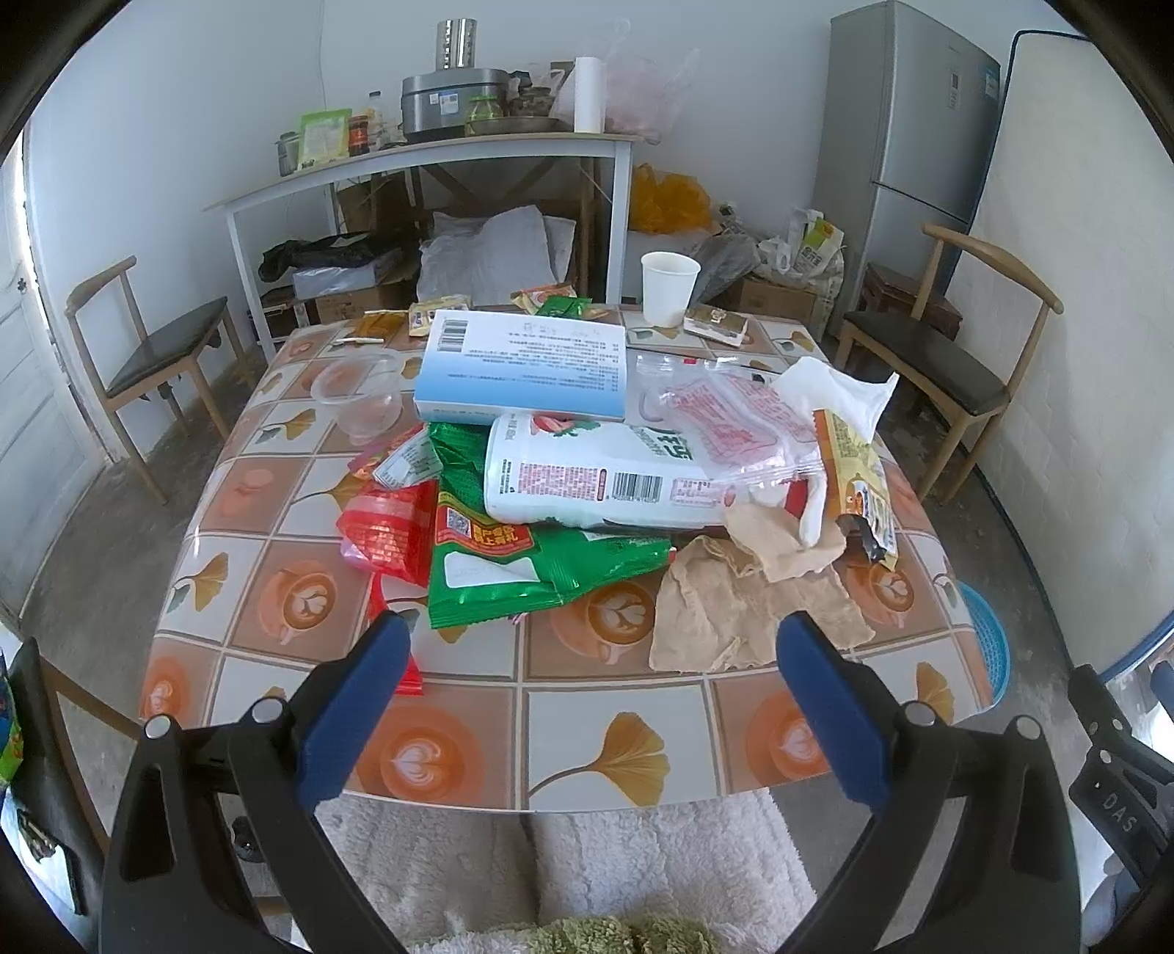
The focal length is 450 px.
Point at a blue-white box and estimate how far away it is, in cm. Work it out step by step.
Location: (525, 368)
Edge pixels: (421, 364), (627, 374)
Span in pixels = sqrt((627 - 421)^2 + (374 - 364)^2) = 206 px
Real span ≈ 13.1 cm
Depth = focal length * real span / span in pixels = 450 * 13.1 / 206 = 28.6 cm
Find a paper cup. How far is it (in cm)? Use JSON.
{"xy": [668, 287], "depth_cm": 50.6}
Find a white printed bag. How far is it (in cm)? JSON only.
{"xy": [595, 478], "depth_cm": 24.3}
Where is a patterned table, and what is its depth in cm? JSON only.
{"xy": [617, 742], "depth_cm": 20.3}
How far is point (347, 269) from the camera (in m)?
1.079
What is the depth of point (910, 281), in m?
1.152
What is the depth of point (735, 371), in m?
0.331
